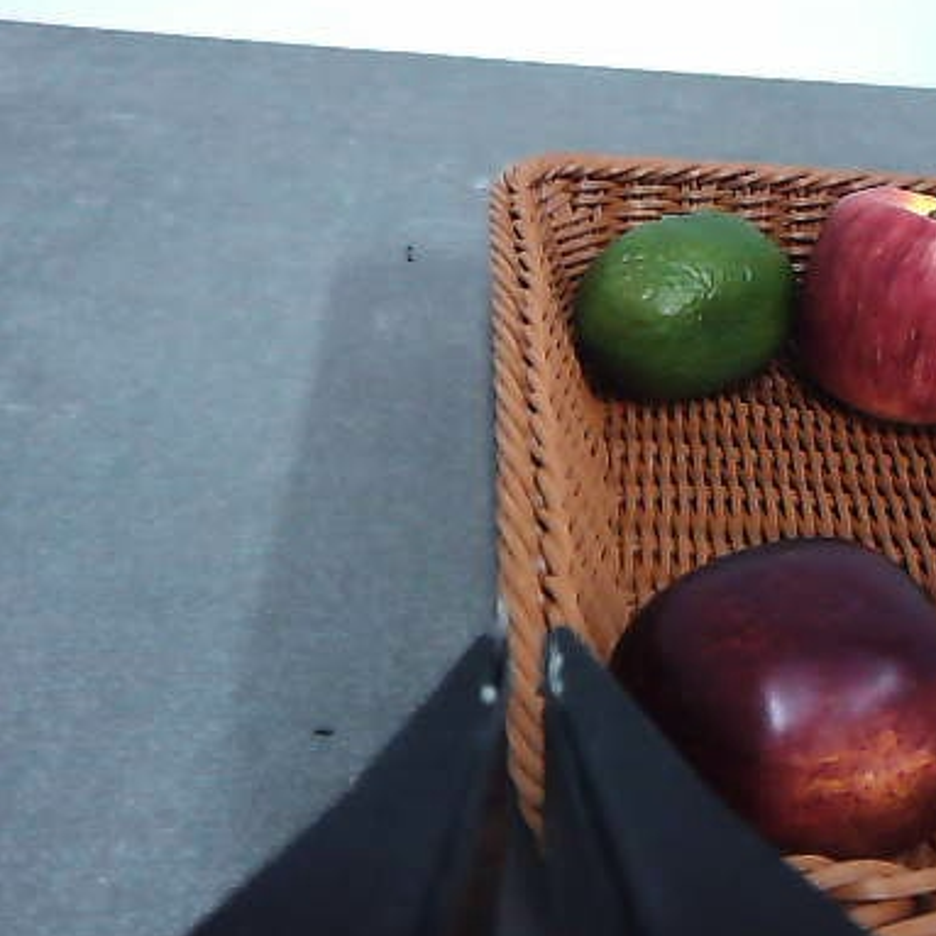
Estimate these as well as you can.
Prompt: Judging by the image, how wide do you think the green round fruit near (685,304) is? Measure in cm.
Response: 7.2

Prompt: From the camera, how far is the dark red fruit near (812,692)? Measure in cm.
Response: 19.2

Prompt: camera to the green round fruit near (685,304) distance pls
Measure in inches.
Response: 13.1

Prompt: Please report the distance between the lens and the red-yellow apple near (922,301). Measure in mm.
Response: 326

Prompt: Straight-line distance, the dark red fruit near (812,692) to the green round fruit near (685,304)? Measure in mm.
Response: 161

